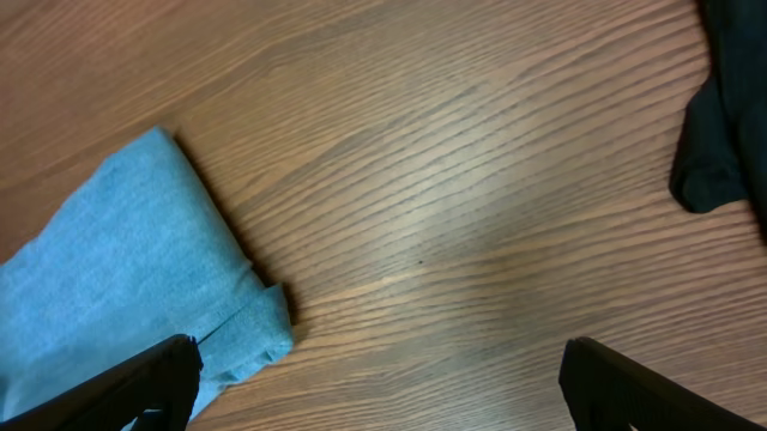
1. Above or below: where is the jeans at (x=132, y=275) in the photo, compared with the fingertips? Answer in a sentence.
In the photo, the jeans at (x=132, y=275) is above the fingertips.
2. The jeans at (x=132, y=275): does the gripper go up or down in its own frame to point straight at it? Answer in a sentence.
In the end effector's frame, the vertical direction toward the jeans at (x=132, y=275) is down.
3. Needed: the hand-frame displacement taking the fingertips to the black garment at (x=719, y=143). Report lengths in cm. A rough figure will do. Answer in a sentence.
The fingertips will meet the black garment at (x=719, y=143) after a gripper-frame move of 22 centimeters right, 1 centimeter up and 18 centimeters forward.
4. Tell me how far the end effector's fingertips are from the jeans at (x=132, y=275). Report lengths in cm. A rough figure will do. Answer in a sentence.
The jeans at (x=132, y=275) sit 30 centimeters from the gripper's fingertips.
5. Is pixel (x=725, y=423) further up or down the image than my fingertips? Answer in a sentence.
In the image, pixel (x=725, y=423) appears further down.
